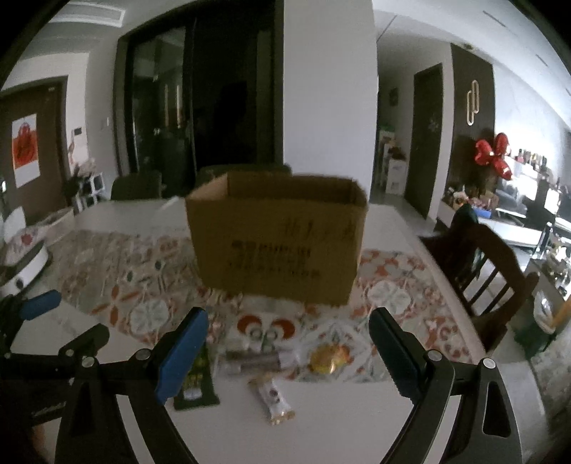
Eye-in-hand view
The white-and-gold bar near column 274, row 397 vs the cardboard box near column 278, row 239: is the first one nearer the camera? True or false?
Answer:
true
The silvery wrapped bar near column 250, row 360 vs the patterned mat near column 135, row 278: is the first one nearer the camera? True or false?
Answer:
true
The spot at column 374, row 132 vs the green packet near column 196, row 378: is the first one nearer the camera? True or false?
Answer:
false
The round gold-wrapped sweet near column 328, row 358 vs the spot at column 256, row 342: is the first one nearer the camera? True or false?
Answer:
true
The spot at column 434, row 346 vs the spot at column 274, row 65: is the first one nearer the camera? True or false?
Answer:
true
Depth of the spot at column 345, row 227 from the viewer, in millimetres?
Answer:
239 mm
